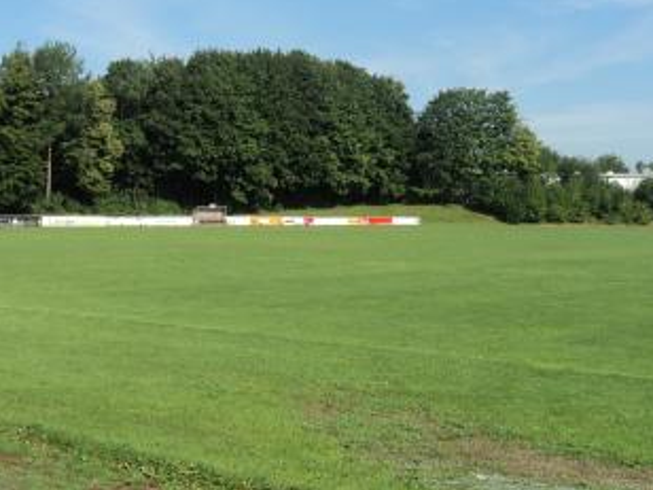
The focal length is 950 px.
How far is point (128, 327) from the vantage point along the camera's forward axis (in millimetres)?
16127

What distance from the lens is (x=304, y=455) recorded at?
8121 millimetres

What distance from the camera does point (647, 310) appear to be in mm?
20850

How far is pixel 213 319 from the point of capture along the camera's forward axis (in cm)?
1788

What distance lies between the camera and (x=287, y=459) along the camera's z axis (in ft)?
26.0

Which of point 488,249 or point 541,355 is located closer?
point 541,355

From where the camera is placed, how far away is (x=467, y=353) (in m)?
14.3

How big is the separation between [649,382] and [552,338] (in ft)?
13.6

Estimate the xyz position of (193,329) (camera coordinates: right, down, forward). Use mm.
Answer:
(-2259, 1447, 16066)

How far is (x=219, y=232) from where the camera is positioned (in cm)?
7244

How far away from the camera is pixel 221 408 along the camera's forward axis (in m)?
9.89

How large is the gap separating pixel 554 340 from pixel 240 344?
521cm

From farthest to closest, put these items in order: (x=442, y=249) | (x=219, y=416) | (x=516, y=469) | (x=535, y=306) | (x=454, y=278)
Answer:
(x=442, y=249) > (x=454, y=278) > (x=535, y=306) > (x=219, y=416) > (x=516, y=469)

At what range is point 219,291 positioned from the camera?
23.6 metres

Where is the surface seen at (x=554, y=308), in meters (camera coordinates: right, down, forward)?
(4.88, 1.38, 20.86)

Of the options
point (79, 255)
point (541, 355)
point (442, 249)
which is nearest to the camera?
point (541, 355)

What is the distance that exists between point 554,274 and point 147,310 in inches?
653

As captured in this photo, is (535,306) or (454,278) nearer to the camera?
(535,306)

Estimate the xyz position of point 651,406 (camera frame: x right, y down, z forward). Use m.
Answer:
(3.52, 1.76, 10.59)

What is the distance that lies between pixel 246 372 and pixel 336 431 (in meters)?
3.24

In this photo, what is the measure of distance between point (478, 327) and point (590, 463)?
364 inches

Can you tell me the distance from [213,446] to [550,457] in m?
2.92

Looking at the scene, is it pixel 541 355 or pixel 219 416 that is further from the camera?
pixel 541 355
